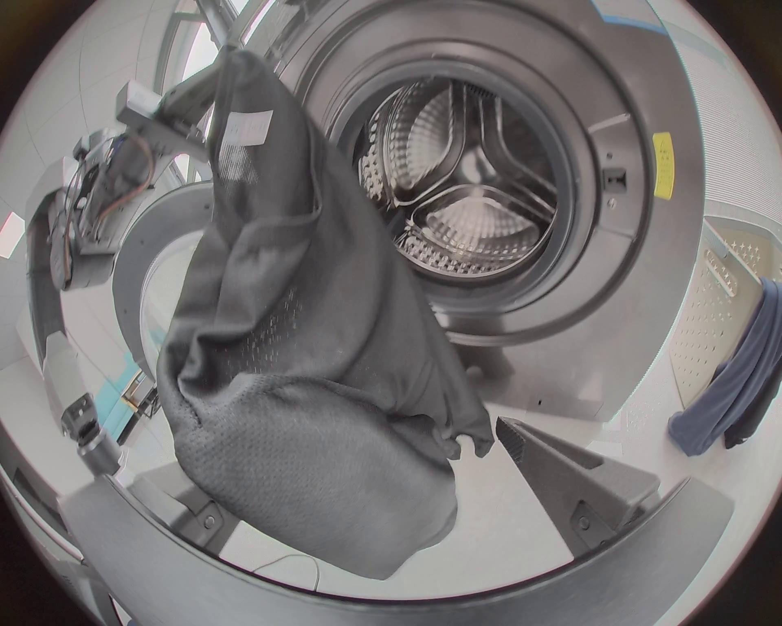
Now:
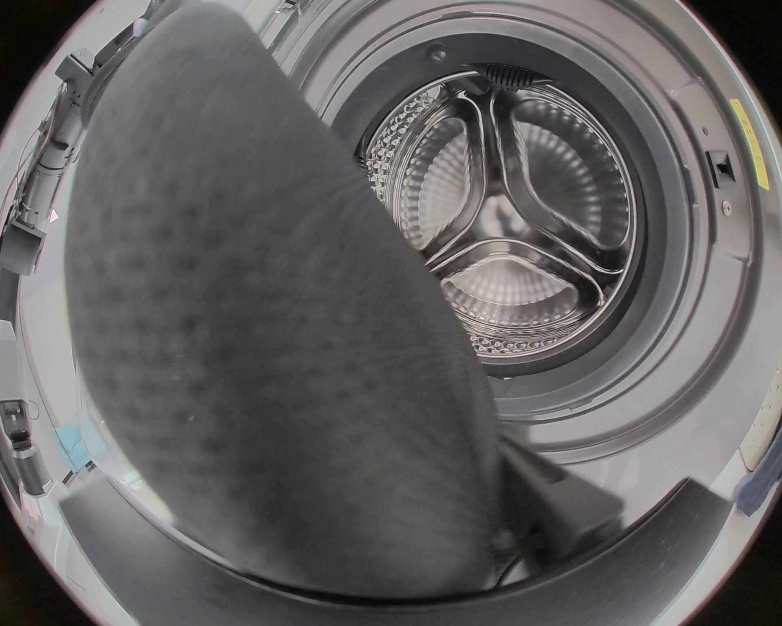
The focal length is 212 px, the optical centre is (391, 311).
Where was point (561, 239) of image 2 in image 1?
[528, 188]
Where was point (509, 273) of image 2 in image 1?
[485, 211]
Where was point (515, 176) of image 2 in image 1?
[491, 133]
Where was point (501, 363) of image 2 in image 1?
[467, 281]
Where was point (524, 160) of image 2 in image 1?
[499, 120]
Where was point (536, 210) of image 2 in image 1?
[506, 163]
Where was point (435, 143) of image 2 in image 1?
[421, 97]
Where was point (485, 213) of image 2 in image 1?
[464, 161]
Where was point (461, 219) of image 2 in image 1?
[444, 164]
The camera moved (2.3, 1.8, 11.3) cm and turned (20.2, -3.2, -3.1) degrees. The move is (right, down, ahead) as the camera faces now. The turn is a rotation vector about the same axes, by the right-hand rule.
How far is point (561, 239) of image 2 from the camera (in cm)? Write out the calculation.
Match in image 1: (528, 188)
Lens distortion: too large to triangulate
Depth ≈ 29.2 cm
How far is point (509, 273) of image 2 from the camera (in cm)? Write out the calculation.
Match in image 1: (485, 211)
Lens distortion: too large to triangulate
Depth ≈ 38.0 cm
